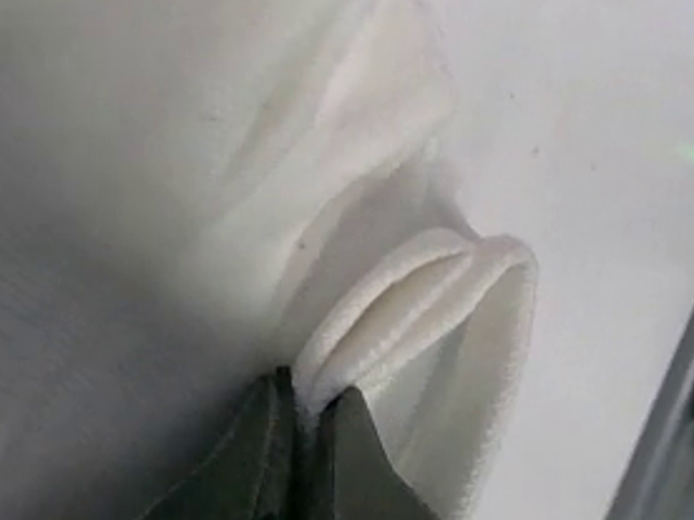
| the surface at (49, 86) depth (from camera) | 11 cm |
